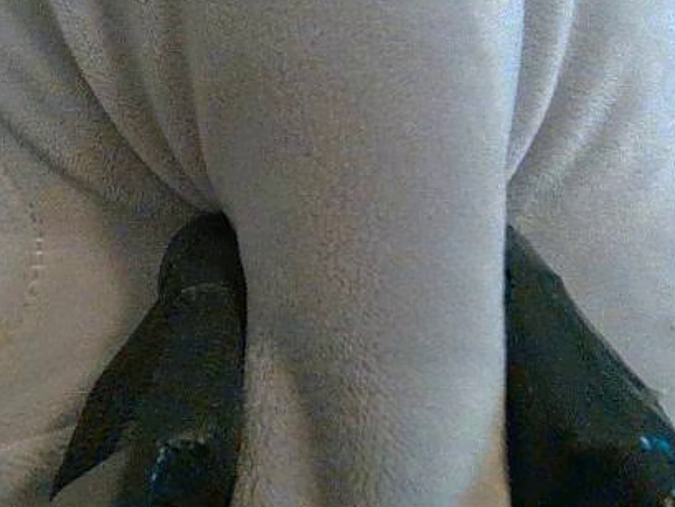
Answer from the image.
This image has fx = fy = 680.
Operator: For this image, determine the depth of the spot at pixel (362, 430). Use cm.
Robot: The spot at pixel (362, 430) sits about 6.2 cm away.
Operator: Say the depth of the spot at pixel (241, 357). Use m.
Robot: 0.067 m.
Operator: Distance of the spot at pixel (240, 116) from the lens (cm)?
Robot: It's roughly 7.1 cm from the lens.
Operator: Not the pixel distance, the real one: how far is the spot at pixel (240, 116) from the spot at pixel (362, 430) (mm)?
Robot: It comes to 34 mm.
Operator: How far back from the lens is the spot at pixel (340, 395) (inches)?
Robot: Looks like 2.5 in.
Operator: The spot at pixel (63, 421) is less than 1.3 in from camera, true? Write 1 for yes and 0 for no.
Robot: 0
